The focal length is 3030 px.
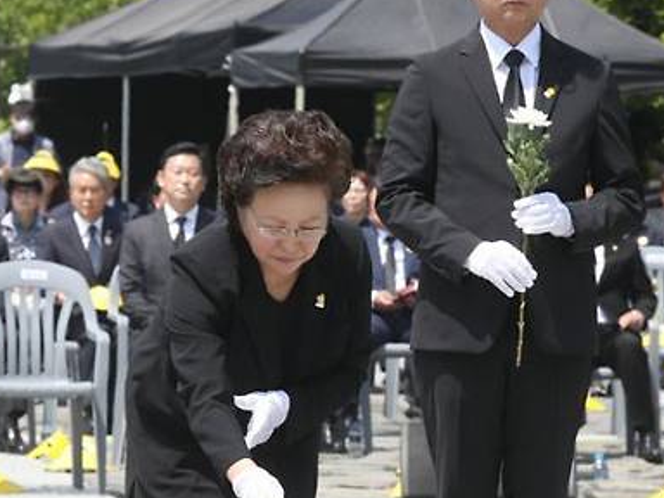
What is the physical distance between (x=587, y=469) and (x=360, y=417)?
2.01 m

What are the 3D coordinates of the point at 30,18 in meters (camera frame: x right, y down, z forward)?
(-4.52, -3.46, 45.35)

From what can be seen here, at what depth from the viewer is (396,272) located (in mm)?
18331

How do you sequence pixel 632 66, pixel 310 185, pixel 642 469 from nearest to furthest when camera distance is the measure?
pixel 310 185 < pixel 642 469 < pixel 632 66

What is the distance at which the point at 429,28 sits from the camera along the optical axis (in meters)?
21.3

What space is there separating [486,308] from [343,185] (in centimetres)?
145

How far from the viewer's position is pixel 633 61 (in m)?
21.0

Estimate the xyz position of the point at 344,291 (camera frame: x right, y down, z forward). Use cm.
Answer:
(3, 9, 660)

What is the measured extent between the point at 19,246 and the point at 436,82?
954 centimetres

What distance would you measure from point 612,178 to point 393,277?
1024cm

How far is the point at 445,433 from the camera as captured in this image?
789 cm

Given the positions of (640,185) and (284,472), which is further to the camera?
(640,185)

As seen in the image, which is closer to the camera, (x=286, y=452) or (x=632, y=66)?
(x=286, y=452)

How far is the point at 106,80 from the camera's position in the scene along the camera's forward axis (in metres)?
31.7

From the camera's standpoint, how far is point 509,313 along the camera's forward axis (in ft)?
25.7

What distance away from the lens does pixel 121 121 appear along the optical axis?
31549 millimetres

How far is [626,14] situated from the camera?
112ft

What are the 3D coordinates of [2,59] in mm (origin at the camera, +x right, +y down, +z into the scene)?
(-5100, -2933, 46885)

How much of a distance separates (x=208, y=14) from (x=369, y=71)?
502 centimetres

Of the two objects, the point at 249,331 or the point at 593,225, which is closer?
the point at 249,331

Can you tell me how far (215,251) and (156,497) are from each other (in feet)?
1.83

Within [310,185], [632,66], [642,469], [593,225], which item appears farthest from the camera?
[632,66]

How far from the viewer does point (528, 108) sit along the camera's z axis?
25.9ft
